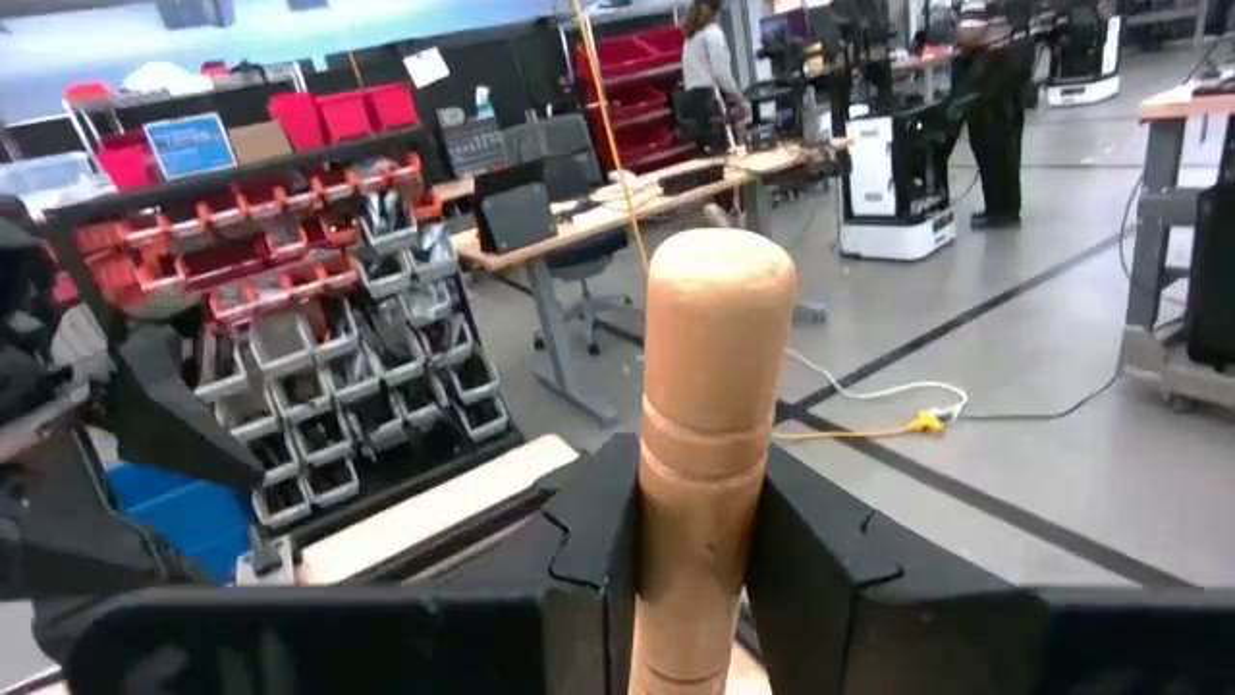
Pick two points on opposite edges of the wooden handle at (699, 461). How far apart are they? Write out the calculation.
True size ≈ 1.6 cm
Endpoints: (641, 459), (765, 465)
Apparent size = sqrt((765 - 641)^2 + (465 - 459)^2) = 124 px
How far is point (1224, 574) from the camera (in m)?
1.32
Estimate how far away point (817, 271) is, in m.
3.56
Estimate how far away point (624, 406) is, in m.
2.56
